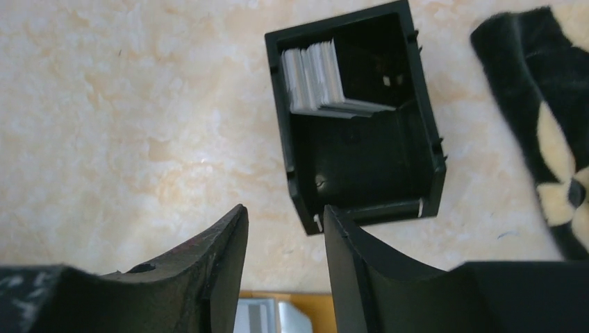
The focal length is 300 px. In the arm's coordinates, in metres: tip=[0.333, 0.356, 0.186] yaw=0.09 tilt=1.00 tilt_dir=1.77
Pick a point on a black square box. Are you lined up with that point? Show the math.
Black square box: at (364, 163)
Where the gripper would land if lowered straight down: (310, 208)
Gap right in the picture ~ 0.050 m
Gap up in the picture ~ 0.045 m
Picture right, in the arm's axes = (cos(yaw), sin(yaw)) = (cos(0.09), sin(0.09)) = (0.996, 0.090)
Picture up, in the arm's axes = (-sin(yaw), cos(yaw)) = (-0.090, 0.996)
Move = gap right * picture right + gap up * picture up = 0.050 * (0.996, 0.090) + 0.045 * (-0.090, 0.996) = (0.046, 0.049) m
New position = tip + move = (0.333, 0.356) + (0.046, 0.049) = (0.379, 0.405) m
Length of the move = sqrt(0.046**2 + 0.049**2) = 0.067 m
Lined up (within 0.02 m)? 0.067 >= 0.02, so no
